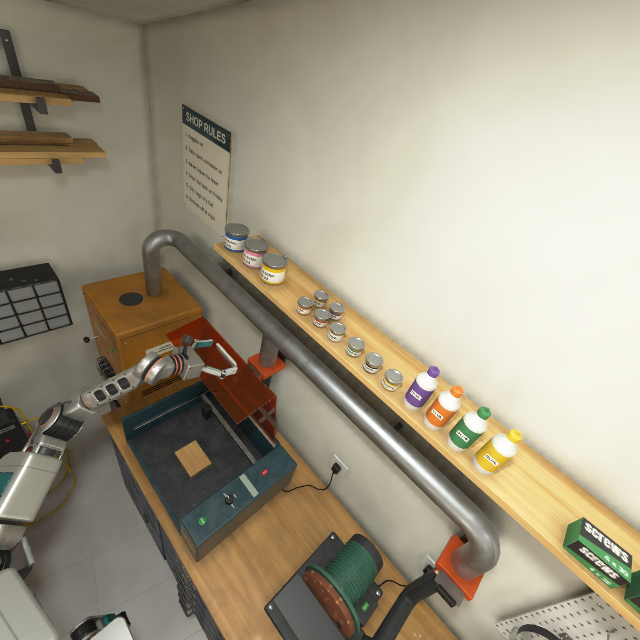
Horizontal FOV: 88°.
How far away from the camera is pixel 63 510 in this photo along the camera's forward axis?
1970mm

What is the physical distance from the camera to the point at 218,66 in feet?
3.824

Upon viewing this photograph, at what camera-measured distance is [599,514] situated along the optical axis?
72.7 cm

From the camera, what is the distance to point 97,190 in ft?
5.416

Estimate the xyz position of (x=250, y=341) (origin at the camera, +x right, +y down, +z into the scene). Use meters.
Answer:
(-0.345, 0.107, 1.652)

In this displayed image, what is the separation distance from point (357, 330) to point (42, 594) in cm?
215.6

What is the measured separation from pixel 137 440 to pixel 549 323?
5.334ft

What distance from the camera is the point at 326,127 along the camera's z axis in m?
0.939

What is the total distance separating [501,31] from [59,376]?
265.1 centimetres

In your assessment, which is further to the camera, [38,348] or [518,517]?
[38,348]

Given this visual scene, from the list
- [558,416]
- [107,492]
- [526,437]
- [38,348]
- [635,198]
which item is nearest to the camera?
[635,198]

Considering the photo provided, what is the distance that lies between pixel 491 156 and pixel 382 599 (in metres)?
1.559

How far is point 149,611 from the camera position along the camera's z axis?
5.699 feet

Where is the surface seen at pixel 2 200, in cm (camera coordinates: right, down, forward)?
(-136.0, -51.2, 142.5)

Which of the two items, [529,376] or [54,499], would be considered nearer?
[529,376]

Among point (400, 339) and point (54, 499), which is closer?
point (400, 339)

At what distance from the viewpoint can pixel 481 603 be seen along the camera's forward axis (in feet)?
3.700

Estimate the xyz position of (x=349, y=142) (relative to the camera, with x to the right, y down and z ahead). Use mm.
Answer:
(80, -482, 904)

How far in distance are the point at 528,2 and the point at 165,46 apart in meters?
1.367

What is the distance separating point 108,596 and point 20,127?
225.8 centimetres

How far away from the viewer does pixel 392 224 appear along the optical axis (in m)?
0.894

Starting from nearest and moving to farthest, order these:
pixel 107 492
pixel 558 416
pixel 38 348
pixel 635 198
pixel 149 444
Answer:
pixel 635 198, pixel 558 416, pixel 149 444, pixel 38 348, pixel 107 492

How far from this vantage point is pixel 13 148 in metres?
1.189
